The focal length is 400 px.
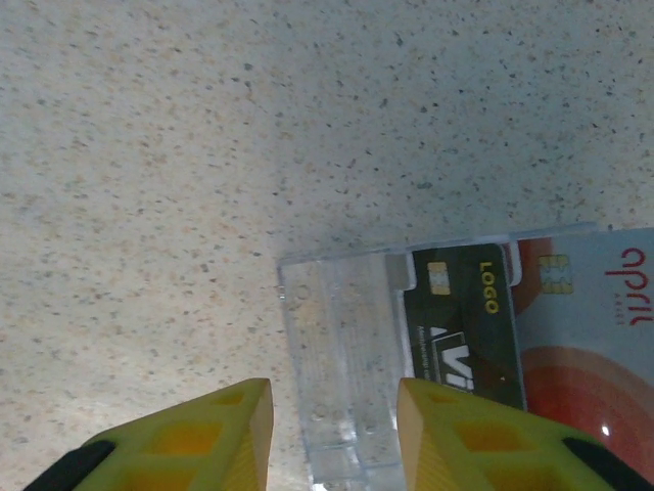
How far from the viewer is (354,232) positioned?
205 millimetres

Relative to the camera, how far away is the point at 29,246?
0.684 ft

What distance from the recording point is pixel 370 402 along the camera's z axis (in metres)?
0.206

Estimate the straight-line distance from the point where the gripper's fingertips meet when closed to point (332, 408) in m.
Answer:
0.123

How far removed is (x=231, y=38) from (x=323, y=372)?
0.178 meters

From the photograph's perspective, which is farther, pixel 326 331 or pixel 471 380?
pixel 326 331

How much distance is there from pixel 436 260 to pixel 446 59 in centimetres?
12.2

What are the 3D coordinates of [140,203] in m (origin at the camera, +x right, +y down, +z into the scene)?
(-0.098, -0.024, 0.207)

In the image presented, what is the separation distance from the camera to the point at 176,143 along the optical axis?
0.675ft

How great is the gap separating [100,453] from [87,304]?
0.174 metres

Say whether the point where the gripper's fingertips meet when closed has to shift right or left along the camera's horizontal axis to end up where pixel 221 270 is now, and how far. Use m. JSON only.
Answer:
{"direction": "left", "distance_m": 0.057}

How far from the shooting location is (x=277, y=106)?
0.204m

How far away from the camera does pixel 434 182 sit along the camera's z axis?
8.01 inches

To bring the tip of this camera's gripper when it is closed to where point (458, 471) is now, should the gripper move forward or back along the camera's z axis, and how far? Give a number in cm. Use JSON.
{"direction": "back", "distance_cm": 3.8}

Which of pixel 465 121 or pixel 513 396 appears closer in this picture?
pixel 513 396

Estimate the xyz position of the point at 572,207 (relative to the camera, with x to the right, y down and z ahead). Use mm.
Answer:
(125, -22, 202)

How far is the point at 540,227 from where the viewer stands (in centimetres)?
20.3

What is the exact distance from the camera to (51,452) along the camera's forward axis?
0.210m

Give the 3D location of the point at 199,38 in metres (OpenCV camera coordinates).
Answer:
(-0.066, -0.109, 0.204)

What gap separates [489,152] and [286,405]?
0.167 meters

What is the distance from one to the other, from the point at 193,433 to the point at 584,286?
0.336 ft

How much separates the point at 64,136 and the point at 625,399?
10.17 inches

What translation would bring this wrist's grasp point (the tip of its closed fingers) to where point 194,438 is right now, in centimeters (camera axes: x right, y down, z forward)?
(-2.6, 0.0, -2.1)

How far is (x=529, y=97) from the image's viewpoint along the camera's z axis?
0.662 ft

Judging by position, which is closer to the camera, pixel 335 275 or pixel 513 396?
pixel 513 396
